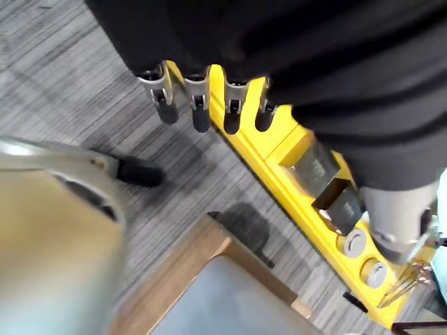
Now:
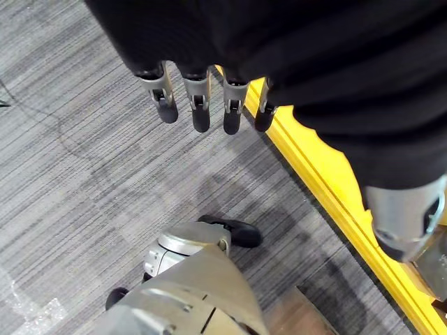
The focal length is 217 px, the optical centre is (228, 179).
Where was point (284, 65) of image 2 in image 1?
on the gripper
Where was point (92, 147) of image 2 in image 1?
out of view
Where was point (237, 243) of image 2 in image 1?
[140, 180]
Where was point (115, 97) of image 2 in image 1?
out of view
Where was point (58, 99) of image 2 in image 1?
out of view
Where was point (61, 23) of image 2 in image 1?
out of view
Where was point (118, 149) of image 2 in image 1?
out of view
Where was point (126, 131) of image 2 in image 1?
out of view
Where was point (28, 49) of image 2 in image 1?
out of view
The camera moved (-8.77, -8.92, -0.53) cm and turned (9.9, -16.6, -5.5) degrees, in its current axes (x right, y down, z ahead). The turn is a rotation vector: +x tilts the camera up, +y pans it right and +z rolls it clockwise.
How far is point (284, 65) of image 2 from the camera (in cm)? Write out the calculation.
In image 1: it moves with the camera, so can't triangulate
Estimated depth: about 6.1 cm
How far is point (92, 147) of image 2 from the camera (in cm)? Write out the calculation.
In image 1: out of view, so can't triangulate
Estimated depth: about 62.5 cm
